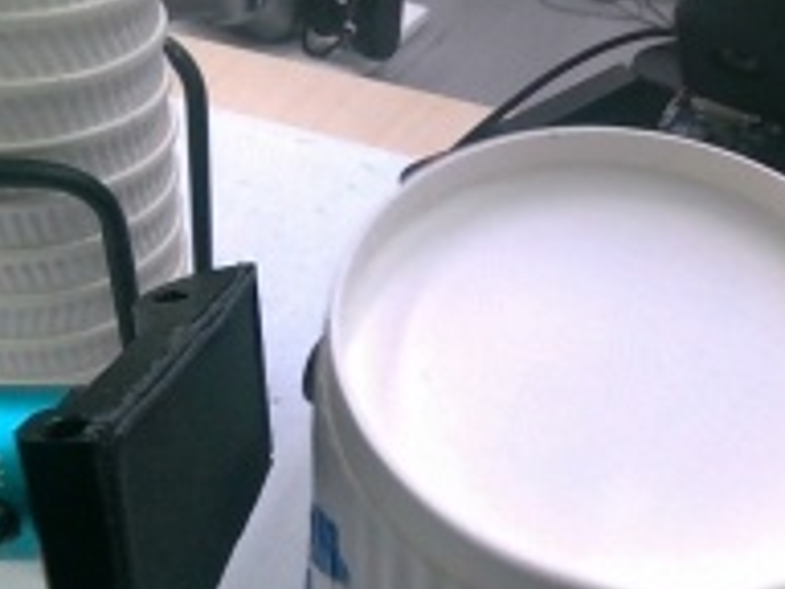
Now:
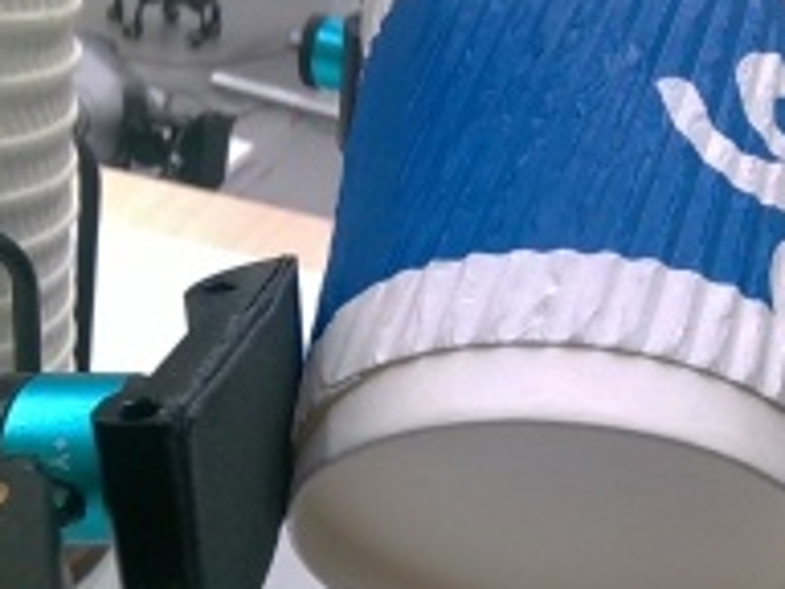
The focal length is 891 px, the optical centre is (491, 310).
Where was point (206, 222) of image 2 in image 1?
[353, 112]
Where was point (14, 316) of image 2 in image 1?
[106, 253]
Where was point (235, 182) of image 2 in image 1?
[409, 48]
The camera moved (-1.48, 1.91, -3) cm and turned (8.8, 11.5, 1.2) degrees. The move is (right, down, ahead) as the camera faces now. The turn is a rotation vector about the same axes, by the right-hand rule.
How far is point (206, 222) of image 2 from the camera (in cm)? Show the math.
Same point in image 1: (353, 112)
Lens distortion: small
With the camera's turn undone = (353, 112) rotated by (-8.8, -11.5, -1.2) degrees = (164, 251)
Disparity in x = 164 - 206 = -42 px
Pixels from centre = 164 - 491 = -327 px
Depth = (focal length * move right - pixels from centre * move ahead) / disparity = (891 * (-1.48) - (-327) * (-3)) / (-42) = (-1318.68 - 981) / (-42) = -2299.68 / (-42) = 54.8 cm
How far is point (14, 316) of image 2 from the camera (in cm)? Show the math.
Same point in image 1: (106, 253)
Lens distortion: small
With the camera's turn undone = (106, 253) rotated by (-8.8, -11.5, -1.2) degrees = (-131, 403)
Disparity in x = -131 - 14 = -145 px
Pixels from centre = -131 - 491 = -622 px
Depth = (focal length * move right - pixels from centre * move ahead) / disparity = (891 * (-1.48) - (-622) * (-3)) / (-145) = (-1318.68 - 1866) / (-145) = -3184.68 / (-145) = 22.0 cm
